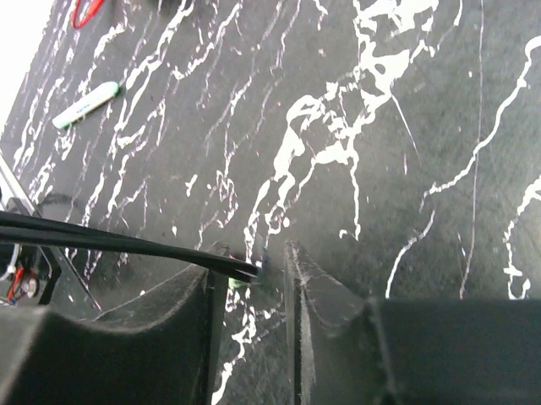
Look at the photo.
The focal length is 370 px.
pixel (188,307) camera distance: 80 millimetres
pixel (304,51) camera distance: 224 millimetres
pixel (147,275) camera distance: 273 millimetres
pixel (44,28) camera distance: 578 millimetres
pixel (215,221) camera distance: 241 millimetres
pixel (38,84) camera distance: 533 millimetres
